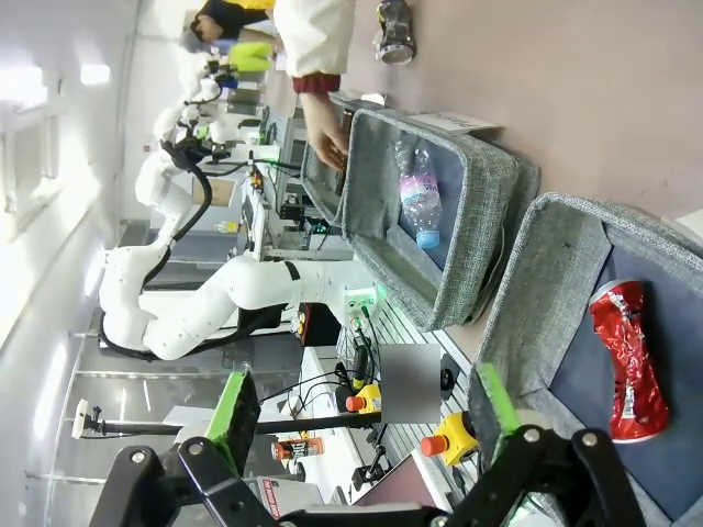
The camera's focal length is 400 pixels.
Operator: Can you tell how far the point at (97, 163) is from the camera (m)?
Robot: The depth is 3.8 m.
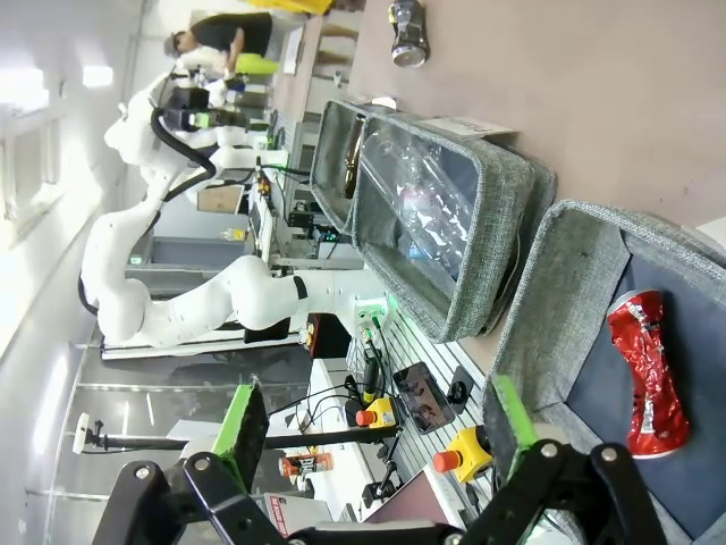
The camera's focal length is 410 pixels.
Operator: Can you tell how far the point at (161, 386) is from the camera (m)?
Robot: The depth is 3.3 m.
